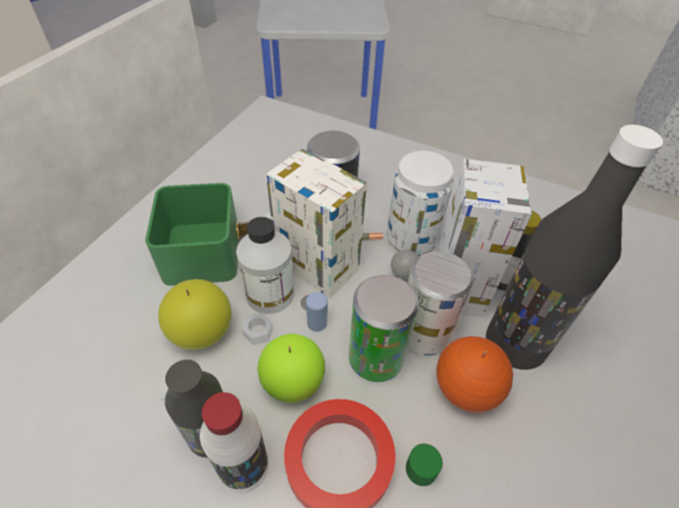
the box located at <486, 225> depth (from camera) ... 48.2 centimeters
range to the spot at <324, 213> ... 50.5 centimeters
the bottle located at <570, 255> camera range ... 41.4 centimeters
the spot at <521, 334> z distance from camera ... 50.9 centimeters
farther from viewpoint the spot at <345, 14> vs the spot at <256, 399> ... The spot at <345, 14>
the cylinder located at <316, 312> depth from viewpoint ... 54.7 centimeters
the spot at <49, 491> range from camera ... 45.7 centimeters
